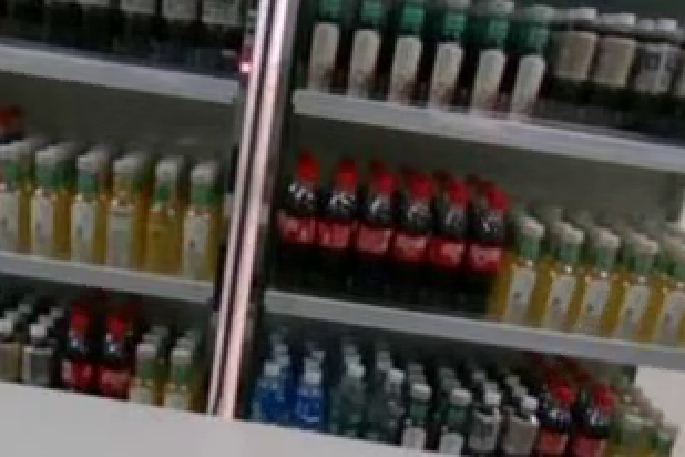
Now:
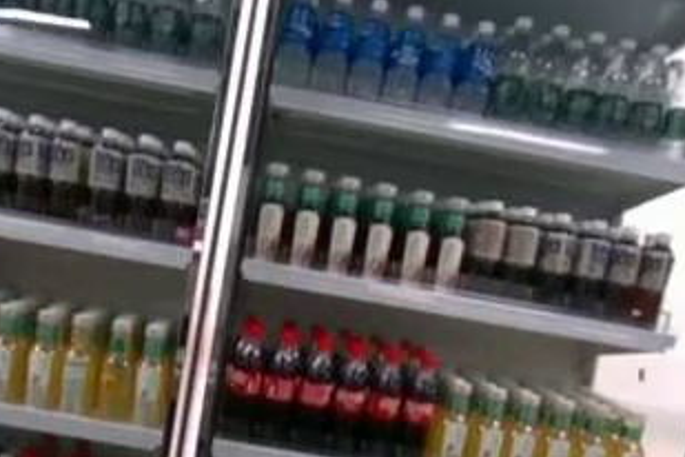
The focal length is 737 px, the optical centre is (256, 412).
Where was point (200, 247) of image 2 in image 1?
[247, 78]
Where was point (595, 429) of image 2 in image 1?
[678, 273]
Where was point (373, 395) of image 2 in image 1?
[435, 240]
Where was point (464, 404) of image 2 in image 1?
[534, 249]
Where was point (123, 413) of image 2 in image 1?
[171, 266]
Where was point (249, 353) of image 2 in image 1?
[302, 197]
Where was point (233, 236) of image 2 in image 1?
[283, 64]
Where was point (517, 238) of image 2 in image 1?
[609, 53]
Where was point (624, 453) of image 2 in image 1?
out of view
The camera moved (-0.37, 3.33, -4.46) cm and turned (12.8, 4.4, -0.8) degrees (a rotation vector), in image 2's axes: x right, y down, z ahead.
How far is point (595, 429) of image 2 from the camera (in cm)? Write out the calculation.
Match in image 1: (678, 273)
Lens distortion: small
Corrected for the turn = (678, 273) rotated by (-12.8, -4.4, 0.8) degrees = (601, 447)
Disparity in y = 447 - 429 = 18 px
Pixels from centre = 447 - 412 = 35 px
Depth = (focal length · move down - pixels from centre · move ahead) / disparity = (737 · 3.33 - 35 · (-4.46)) / 18 = (2454.21 - (-156.1)) / 18 = 2610.31 / 18 = 145.0 cm
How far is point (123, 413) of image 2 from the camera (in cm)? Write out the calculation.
Match in image 1: (171, 266)
Lens distortion: small
Corrected for the turn = (171, 266) rotated by (-12.8, -4.4, 0.8) degrees = (116, 430)
Disparity in y = 430 - 413 = 17 px
Pixels from centre = 430 - 412 = 18 px
Depth = (focal length · move down - pixels from centre · move ahead) / disparity = (737 · 3.33 - 18 · (-4.46)) / 17 = (2454.21 - (-80.28)) / 17 = 2534.49 / 17 = 149.1 cm
